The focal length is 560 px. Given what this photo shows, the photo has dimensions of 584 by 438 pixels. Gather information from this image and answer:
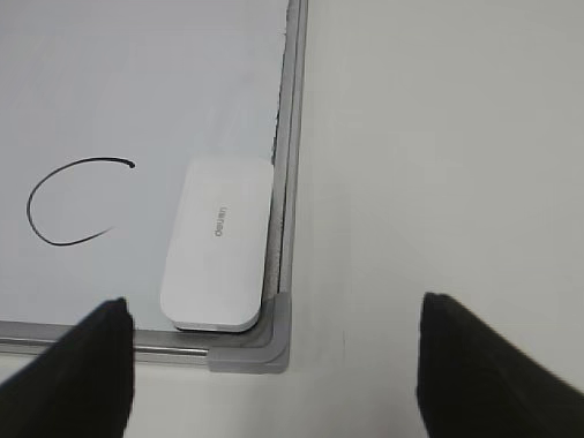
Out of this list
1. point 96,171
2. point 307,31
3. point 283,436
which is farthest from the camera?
point 307,31

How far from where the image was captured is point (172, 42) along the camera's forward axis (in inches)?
20.42

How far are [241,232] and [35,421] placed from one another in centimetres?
27.7

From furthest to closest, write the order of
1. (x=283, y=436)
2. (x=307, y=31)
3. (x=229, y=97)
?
(x=307, y=31) → (x=229, y=97) → (x=283, y=436)

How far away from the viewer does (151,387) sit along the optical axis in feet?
1.088

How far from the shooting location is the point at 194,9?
55.0cm

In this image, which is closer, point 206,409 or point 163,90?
point 206,409

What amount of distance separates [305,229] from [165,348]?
12.7 cm

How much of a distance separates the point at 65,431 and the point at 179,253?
0.262m

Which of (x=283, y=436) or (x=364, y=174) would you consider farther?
(x=364, y=174)

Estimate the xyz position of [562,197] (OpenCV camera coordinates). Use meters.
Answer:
(0.195, -0.015, 0.416)

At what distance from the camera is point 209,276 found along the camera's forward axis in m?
0.334

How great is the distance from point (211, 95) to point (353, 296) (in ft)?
0.708

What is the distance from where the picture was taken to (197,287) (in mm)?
330

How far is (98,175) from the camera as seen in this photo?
41.9cm

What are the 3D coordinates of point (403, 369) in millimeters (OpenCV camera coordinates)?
(66, 89, 338)

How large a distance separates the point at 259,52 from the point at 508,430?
1.525ft

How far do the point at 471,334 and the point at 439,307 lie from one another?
12 mm

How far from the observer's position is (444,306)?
0.114 meters

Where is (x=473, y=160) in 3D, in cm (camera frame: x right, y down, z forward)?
(13.9, -4.5, 43.9)

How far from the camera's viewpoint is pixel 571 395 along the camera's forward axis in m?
0.084

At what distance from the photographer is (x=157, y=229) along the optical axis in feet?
1.278

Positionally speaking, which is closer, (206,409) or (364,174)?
(206,409)
